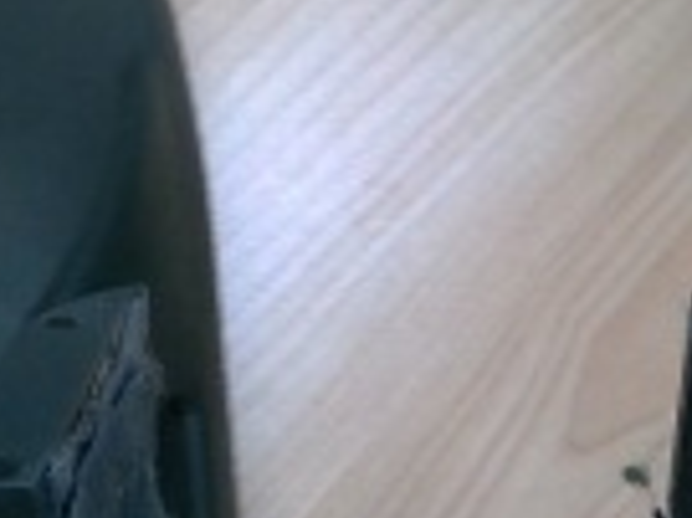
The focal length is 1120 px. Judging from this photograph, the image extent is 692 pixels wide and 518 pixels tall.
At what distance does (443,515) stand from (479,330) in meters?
0.04

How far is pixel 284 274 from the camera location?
0.686ft

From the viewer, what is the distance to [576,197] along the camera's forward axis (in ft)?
0.76

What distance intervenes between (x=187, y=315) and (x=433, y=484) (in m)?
0.05

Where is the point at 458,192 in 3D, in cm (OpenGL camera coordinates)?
(2.2, 1.3, -22.6)

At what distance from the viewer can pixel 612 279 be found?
0.23 meters

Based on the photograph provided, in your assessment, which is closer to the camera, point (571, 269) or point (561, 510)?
point (561, 510)

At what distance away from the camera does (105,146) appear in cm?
18.6

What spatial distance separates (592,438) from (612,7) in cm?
10.4

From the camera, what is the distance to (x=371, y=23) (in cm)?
24.1

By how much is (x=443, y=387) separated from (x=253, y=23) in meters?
0.09

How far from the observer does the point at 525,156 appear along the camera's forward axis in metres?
0.23

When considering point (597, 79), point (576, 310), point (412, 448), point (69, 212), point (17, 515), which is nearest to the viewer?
point (17, 515)

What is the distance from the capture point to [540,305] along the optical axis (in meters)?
0.22

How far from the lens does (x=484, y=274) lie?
219 millimetres

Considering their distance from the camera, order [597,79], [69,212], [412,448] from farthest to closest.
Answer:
[597,79] → [412,448] → [69,212]

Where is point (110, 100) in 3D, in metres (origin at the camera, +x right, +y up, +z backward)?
(-0.040, 0.027, -0.190)

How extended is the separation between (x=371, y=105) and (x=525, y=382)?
6.5 centimetres

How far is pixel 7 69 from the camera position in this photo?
18.8 centimetres

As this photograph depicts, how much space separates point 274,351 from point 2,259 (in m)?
0.05

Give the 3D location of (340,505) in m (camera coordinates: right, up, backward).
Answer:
(-0.001, -0.043, -0.192)

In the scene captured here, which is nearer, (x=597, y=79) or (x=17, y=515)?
(x=17, y=515)

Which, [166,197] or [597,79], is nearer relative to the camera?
[166,197]
